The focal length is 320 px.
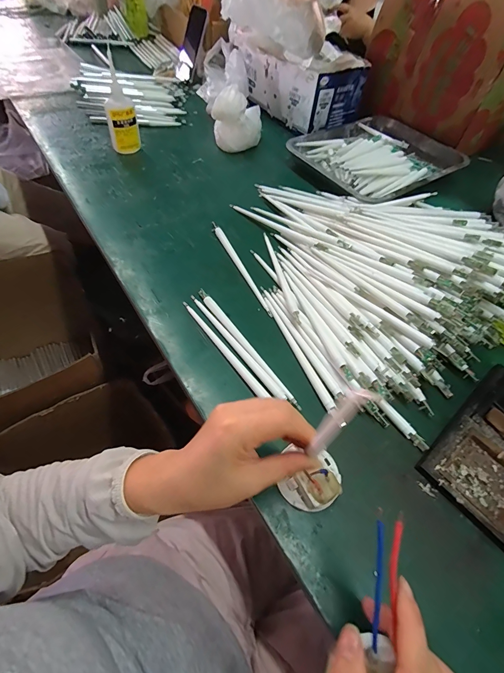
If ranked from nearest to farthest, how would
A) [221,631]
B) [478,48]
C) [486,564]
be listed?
[486,564]
[221,631]
[478,48]

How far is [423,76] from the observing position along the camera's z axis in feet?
2.27

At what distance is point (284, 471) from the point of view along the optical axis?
24.9cm

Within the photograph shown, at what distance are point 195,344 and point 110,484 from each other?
0.18 m

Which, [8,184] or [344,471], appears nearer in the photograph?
[344,471]

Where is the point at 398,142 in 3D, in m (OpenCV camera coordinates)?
(0.296, -0.393, 0.651)

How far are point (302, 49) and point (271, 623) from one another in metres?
0.98

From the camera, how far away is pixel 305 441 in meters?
0.24

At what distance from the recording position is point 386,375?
36.5 centimetres

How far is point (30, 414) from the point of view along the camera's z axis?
27.76 inches

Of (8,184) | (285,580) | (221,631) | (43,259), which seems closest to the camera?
(221,631)

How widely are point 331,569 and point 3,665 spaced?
0.23 metres

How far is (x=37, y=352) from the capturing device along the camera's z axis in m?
1.14

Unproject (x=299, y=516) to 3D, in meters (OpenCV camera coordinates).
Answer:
(0.045, 0.168, 0.300)

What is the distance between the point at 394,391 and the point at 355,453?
0.08 metres

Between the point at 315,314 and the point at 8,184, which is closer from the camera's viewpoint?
the point at 315,314

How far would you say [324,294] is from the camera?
43.7 cm

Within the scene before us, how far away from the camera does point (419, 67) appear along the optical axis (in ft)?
2.27

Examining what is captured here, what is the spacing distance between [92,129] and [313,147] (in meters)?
0.48

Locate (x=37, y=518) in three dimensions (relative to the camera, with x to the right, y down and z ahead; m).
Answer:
(-0.189, 0.160, 0.283)

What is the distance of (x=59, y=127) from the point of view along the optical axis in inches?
27.48

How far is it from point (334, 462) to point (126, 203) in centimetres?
52.1
